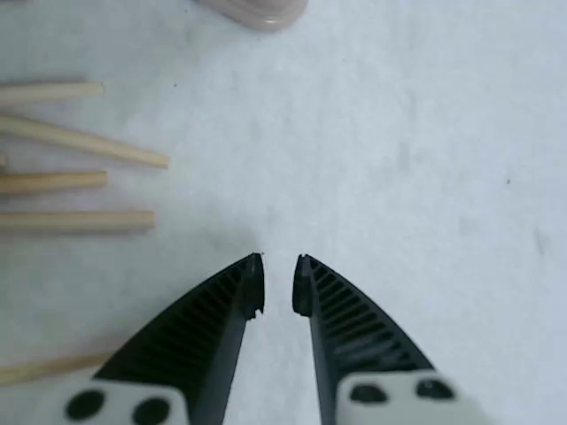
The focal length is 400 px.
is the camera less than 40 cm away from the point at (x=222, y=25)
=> Yes
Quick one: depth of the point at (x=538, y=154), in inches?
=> Approximately 8.6 in
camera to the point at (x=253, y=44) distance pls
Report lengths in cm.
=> Approximately 16.4 cm
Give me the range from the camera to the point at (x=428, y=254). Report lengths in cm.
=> Approximately 19.3 cm
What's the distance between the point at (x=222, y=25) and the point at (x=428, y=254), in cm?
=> Approximately 13.8 cm
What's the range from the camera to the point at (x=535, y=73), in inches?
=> Approximately 8.6 in
